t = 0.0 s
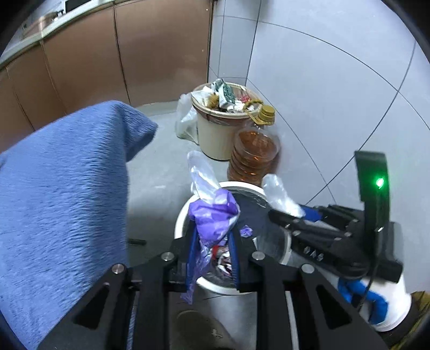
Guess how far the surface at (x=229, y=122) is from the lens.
around 53.5cm
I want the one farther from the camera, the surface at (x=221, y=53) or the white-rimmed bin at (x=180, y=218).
the surface at (x=221, y=53)
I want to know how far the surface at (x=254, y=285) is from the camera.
around 6.2cm
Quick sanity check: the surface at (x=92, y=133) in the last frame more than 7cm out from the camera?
yes
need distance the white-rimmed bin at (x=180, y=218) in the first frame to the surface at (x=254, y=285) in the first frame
around 27.9cm
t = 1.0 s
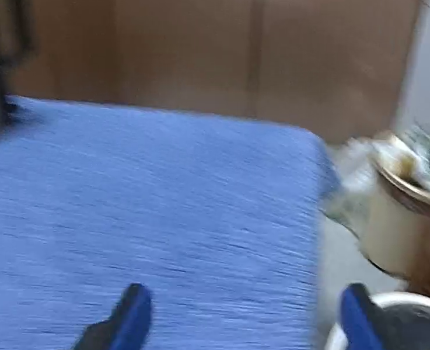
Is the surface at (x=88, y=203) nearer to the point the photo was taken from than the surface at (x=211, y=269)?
no
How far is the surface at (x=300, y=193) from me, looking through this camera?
around 32.5cm
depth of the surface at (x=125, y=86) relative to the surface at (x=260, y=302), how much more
around 93.8cm
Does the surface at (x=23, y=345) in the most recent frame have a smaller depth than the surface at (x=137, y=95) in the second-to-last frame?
yes
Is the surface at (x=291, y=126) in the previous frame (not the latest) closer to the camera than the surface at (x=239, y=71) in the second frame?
yes
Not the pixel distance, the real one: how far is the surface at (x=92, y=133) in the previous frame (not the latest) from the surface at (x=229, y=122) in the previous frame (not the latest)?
around 44.6cm
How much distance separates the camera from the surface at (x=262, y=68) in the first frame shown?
around 51.4cm
